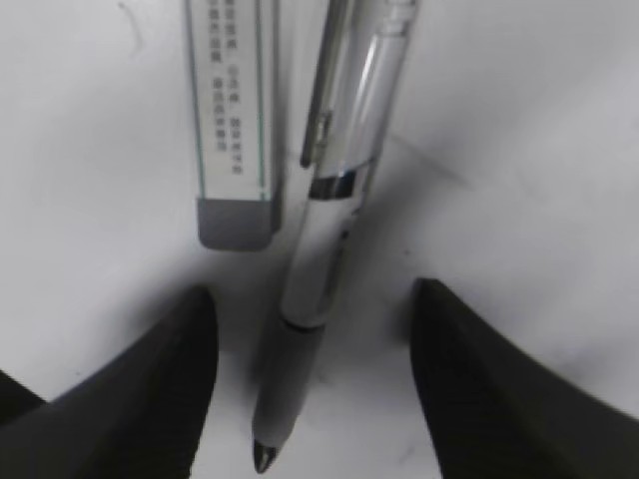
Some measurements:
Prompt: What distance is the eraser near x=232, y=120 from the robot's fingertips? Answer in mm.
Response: Looks like 56mm.

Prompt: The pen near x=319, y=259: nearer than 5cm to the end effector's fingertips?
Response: Yep.

